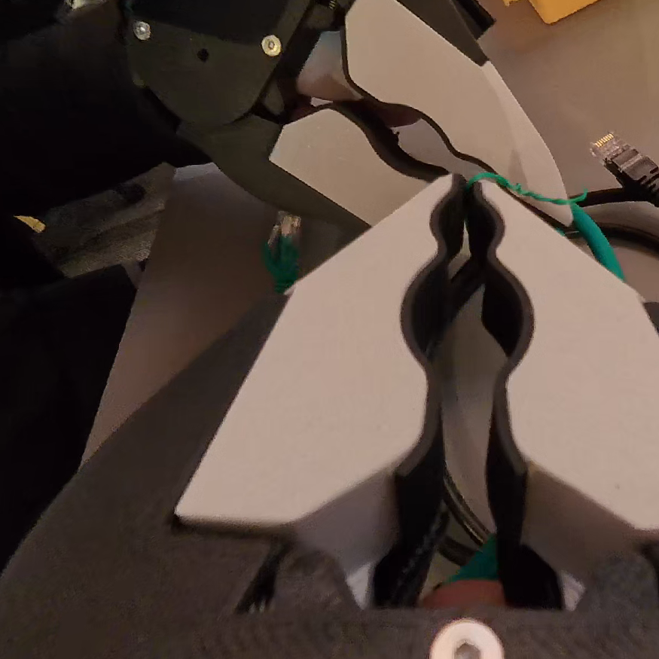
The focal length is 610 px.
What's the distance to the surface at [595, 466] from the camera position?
2.7 in from the camera.
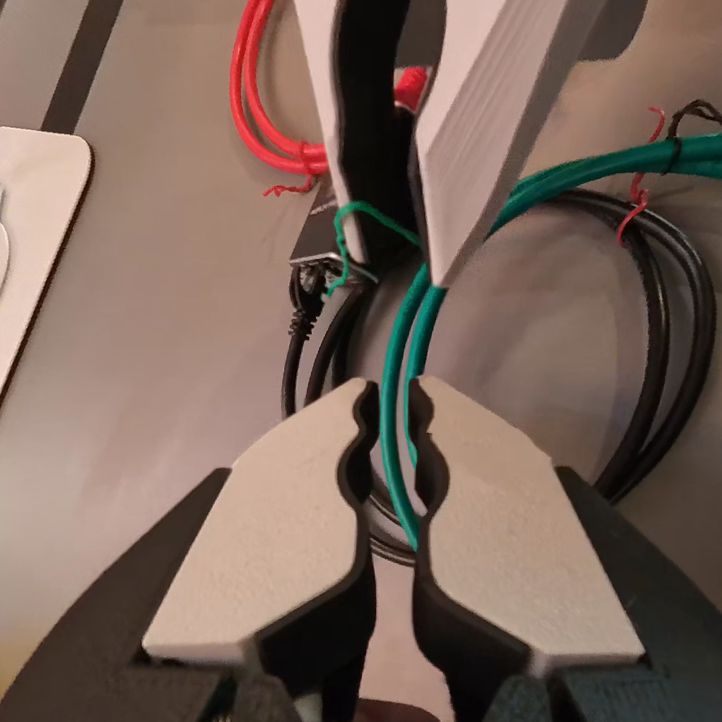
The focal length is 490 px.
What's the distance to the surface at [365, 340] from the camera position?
8.3 in from the camera.
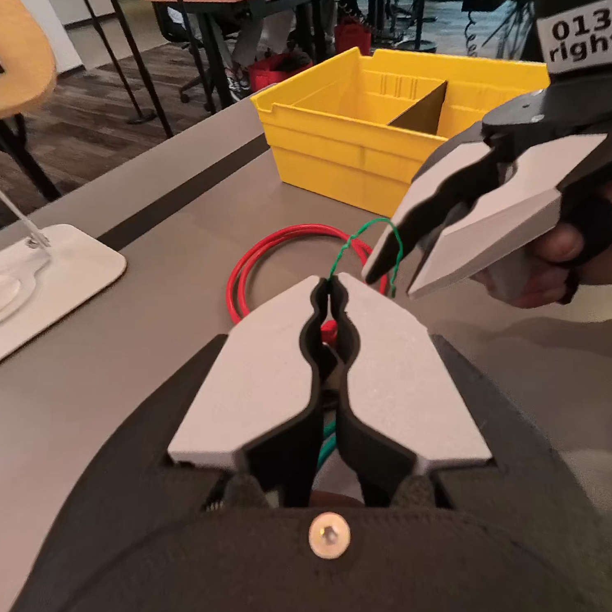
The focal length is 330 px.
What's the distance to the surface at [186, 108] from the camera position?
111.9 in from the camera.
